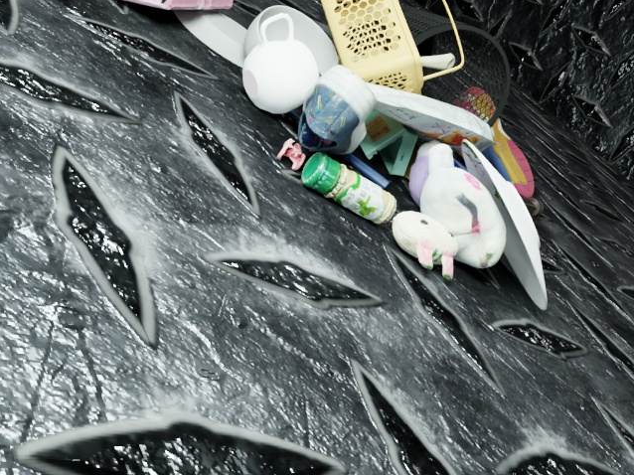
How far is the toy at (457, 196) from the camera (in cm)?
112.6
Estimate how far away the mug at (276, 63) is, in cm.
111.3
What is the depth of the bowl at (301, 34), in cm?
125.0
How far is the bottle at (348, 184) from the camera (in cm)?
100.4
